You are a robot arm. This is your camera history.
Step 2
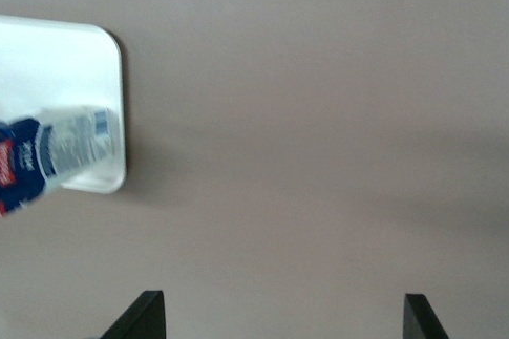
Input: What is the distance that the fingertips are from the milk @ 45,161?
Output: 0.416m
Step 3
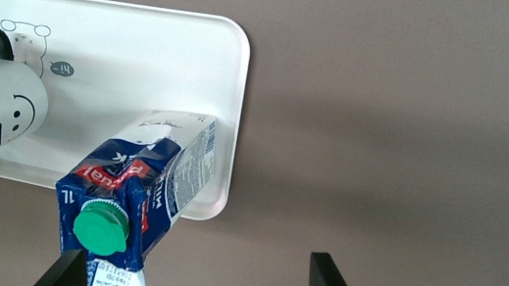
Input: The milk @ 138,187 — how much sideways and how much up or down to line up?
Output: left: 0.043m, up: 0.012m
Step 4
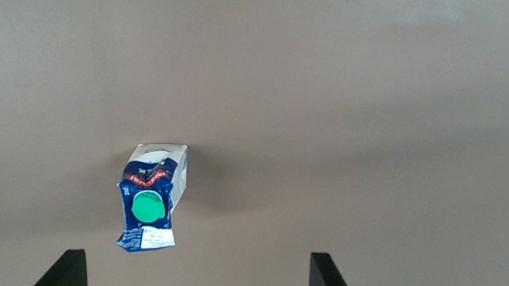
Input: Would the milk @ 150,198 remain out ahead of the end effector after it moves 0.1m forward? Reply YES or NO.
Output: YES
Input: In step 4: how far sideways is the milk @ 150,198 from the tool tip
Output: left: 0.068m
